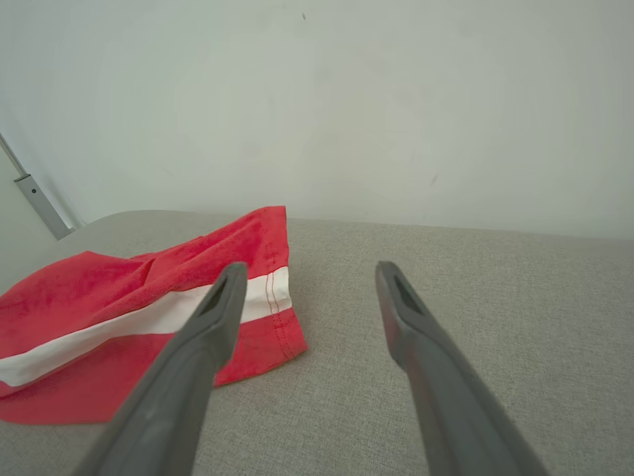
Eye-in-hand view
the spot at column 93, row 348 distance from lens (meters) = 0.230
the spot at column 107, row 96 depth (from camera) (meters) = 0.622
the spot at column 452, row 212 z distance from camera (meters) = 0.496
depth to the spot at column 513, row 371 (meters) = 0.207
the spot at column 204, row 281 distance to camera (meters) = 0.234
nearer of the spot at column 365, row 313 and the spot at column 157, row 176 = spot at column 365, row 313
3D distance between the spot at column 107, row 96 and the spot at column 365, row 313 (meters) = 0.665
